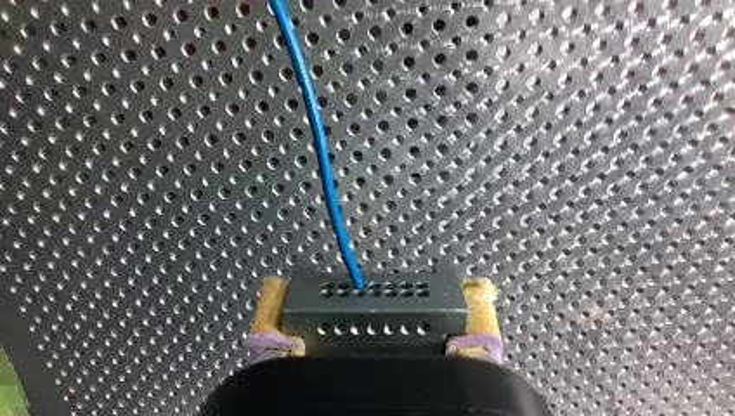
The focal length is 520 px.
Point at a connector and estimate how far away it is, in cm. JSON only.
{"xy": [373, 299], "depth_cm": 11.5}
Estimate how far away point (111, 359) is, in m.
0.46
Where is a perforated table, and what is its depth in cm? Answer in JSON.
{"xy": [564, 172], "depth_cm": 37.0}
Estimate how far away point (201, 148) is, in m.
0.37
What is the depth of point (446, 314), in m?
0.11
